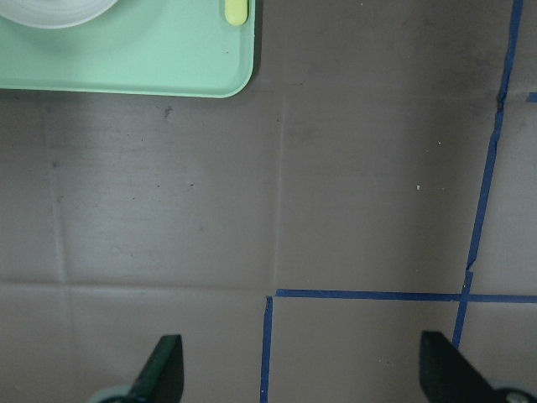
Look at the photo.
How far is the plate at [32, 13] displaced vertically from the end effector's aim, in the end effector frame? Roughly is fine.

Up by 22 cm

The plate at [32, 13] is on the left or the right of the end effector?

Left

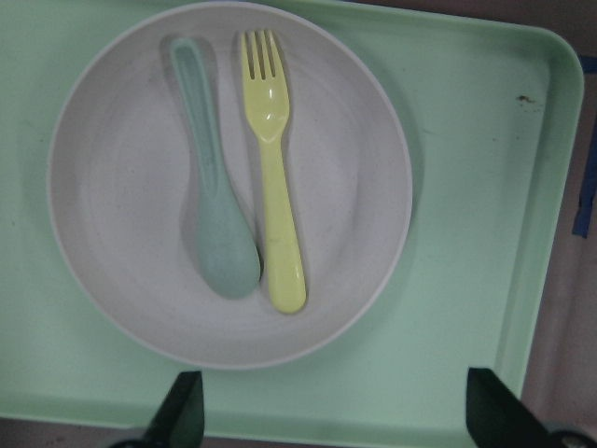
How far is the fork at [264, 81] displaced vertically from the end effector's aim, in the end effector frame? Roughly is fine.

Up by 13 cm

The fork is on the left or the right of the end effector?

Left

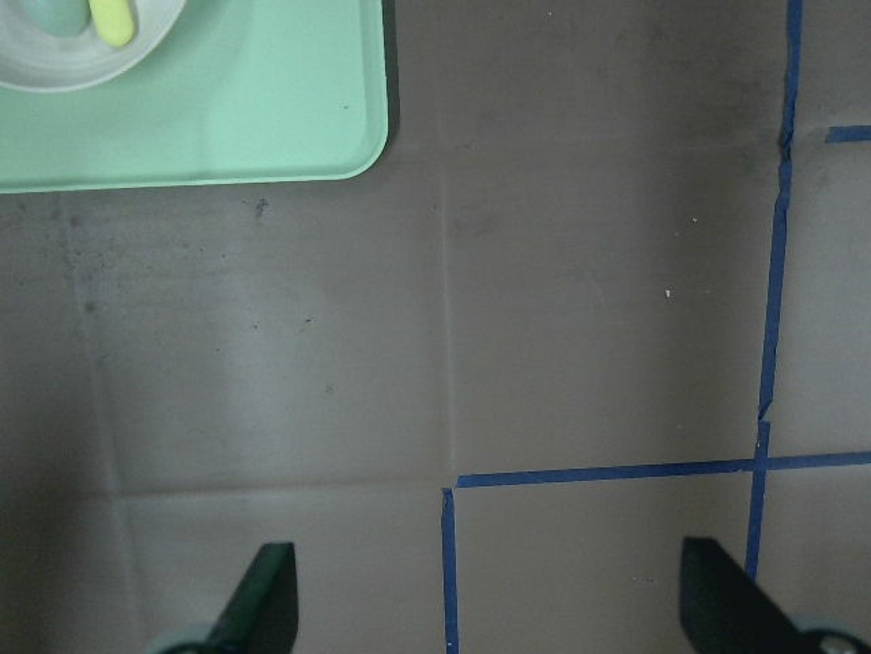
How far is the plate at [41, 61] displaced vertically from the end effector's aim, in the end effector frame? Roughly is fine.

Up by 20 cm

The plate at [41, 61] is on the left or the right of the end effector?

Left

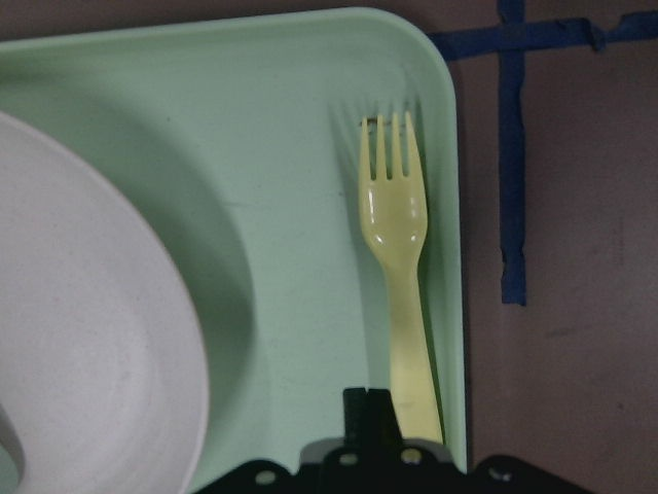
How far is the fork displaced vertically from the end effector's aim, in the end effector frame? Roughly is fine.

Up by 7 cm

The fork is on the left or the right of the end effector?

Right

